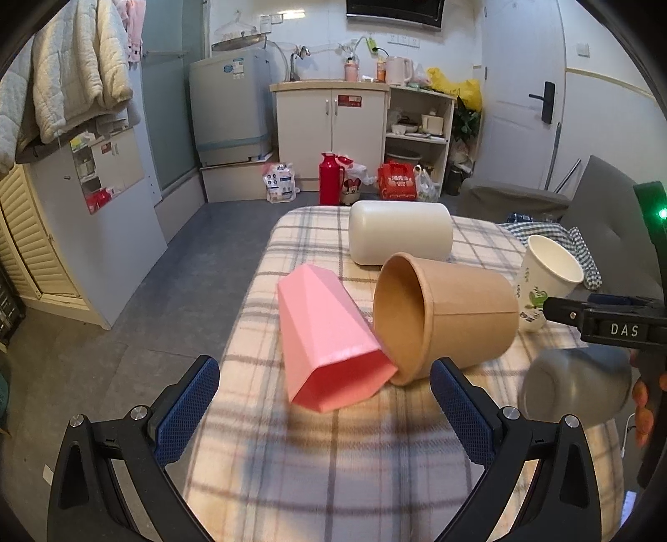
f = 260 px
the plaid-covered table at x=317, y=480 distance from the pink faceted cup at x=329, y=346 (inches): 4
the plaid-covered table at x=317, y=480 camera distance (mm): 125
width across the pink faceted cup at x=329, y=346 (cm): 6
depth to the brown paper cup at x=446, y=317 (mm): 128
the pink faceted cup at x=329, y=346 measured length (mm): 107
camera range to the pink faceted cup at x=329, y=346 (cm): 13
